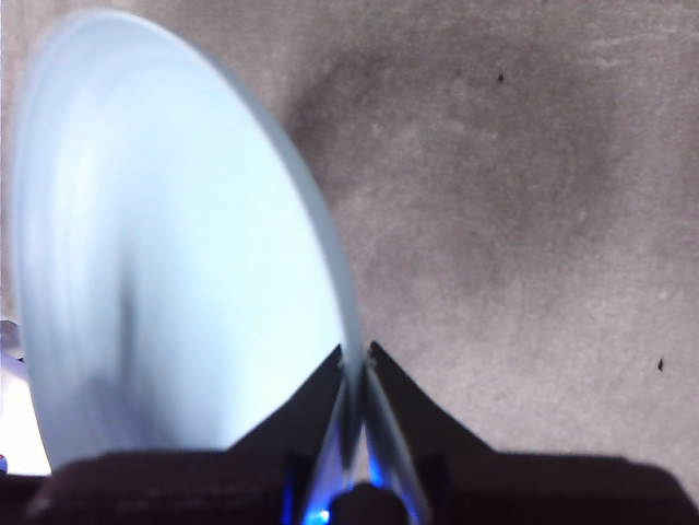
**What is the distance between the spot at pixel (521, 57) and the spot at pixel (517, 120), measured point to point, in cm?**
~3.3 centimetres

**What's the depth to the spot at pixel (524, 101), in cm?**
It's roughly 26.2 centimetres from the lens.

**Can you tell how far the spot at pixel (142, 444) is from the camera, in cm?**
About 22.3 centimetres from the camera.

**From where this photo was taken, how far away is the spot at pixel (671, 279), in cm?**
It's roughly 23.5 centimetres from the lens.

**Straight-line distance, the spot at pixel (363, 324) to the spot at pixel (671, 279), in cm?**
My estimate is 16.5 centimetres.

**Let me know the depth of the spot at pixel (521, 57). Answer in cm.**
Looks like 26.2 centimetres.

